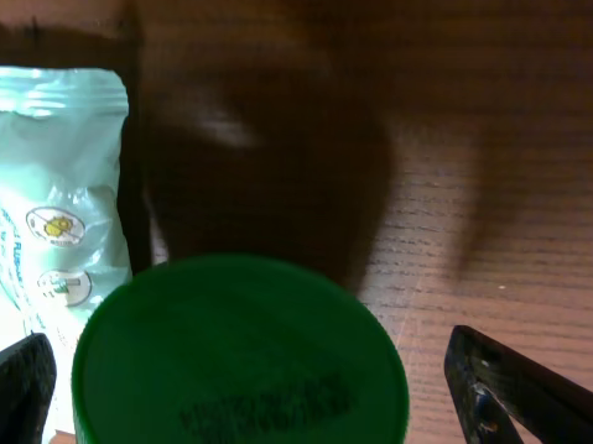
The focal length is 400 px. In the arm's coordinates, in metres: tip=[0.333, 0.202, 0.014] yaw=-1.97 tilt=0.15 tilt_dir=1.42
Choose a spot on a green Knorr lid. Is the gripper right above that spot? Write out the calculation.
Green Knorr lid: at (234, 353)
Spot straight below the gripper: (256, 297)
Offset right in the picture ~ 0.000 m
Offset up in the picture ~ 0.014 m (measured in the arm's xy plane; from this camera angle, the point appears below the landing spot)
Picture right, in the arm's axes = (cos(yaw), sin(yaw)) = (cos(-1.97), sin(-1.97)) = (-0.389, -0.921)
Picture up, in the arm's axes = (-sin(yaw), cos(yaw)) = (0.921, -0.389)
Move = offset right * picture right + offset up * picture up = 0.000 * (-0.389, -0.921) + 0.014 * (0.921, -0.389) = (0.013, -0.005) m
Goal = tip + move = (0.333, 0.202) + (0.013, -0.005) = (0.346, 0.197) m
Distance to move = sqrt(0.013**2 + (-0.005)**2) = 0.014 m
Lined up (within 0.02 m)? 0.014 < 0.02, so yes
